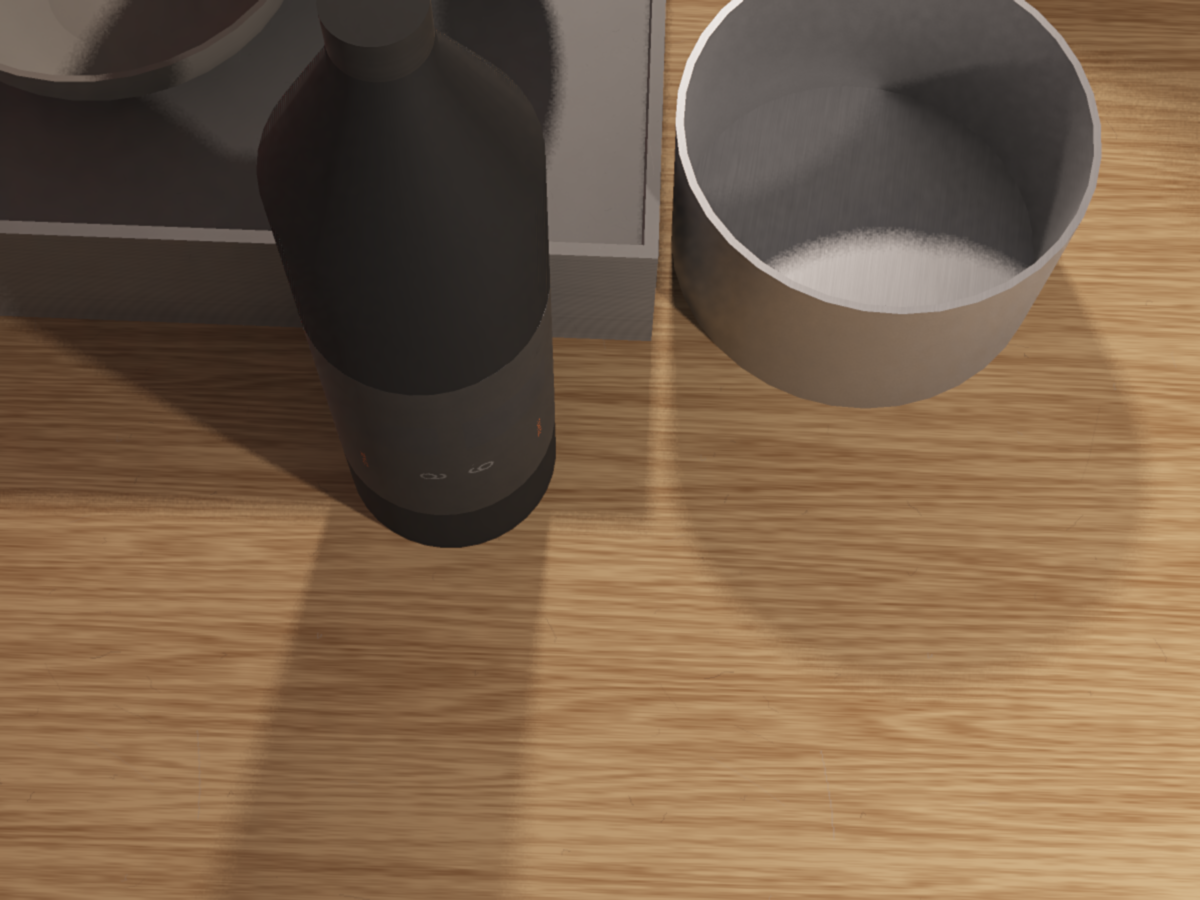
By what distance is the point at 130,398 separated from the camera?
760 millimetres

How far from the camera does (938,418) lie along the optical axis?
0.760 metres

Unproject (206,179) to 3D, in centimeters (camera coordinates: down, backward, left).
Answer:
(-12.2, -79.8, 17.8)

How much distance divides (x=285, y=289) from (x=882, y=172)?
274 mm

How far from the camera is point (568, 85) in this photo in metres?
0.819

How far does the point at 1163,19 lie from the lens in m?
0.840

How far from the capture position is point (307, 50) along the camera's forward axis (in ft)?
2.707

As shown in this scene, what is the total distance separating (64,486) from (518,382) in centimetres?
23.8

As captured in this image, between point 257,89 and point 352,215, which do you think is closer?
point 352,215

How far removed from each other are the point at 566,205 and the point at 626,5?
0.112 m

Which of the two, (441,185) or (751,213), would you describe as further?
(751,213)

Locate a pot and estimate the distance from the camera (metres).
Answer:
(876,188), 0.798 metres

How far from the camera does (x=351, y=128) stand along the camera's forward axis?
488mm

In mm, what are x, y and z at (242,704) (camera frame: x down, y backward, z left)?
(102, -709, 144)

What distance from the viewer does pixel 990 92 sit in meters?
0.781

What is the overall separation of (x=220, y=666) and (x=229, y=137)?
0.816 ft

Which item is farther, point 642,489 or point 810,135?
point 810,135

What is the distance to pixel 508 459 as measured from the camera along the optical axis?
66.9 centimetres
